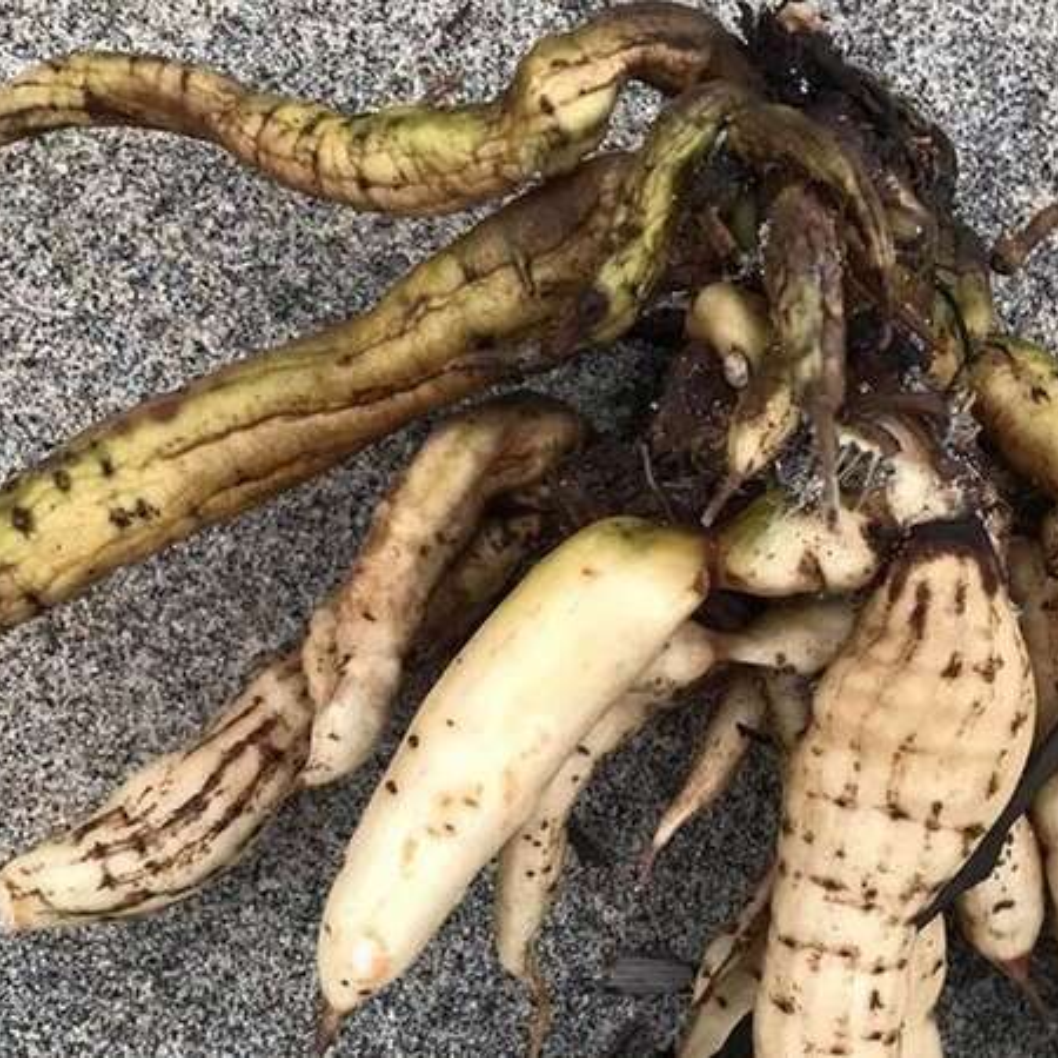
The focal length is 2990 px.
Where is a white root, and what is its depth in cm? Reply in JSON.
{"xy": [497, 739], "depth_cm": 47.7}
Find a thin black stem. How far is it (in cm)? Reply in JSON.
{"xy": [1038, 779], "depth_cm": 50.7}
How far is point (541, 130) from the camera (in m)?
0.475
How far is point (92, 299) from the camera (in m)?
0.563
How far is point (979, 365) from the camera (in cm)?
50.1
